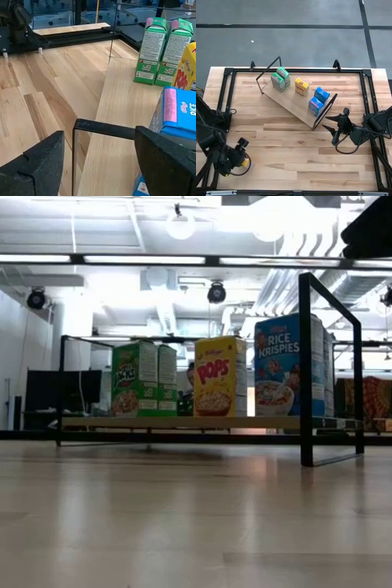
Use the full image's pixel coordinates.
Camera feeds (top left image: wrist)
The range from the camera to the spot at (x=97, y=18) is 335 centimetres.
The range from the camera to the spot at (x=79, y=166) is 33 centimetres.
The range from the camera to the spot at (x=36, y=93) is 47 centimetres.
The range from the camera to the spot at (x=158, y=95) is 43 centimetres.
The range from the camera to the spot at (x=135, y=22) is 372 centimetres.
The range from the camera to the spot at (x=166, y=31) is 38 centimetres.
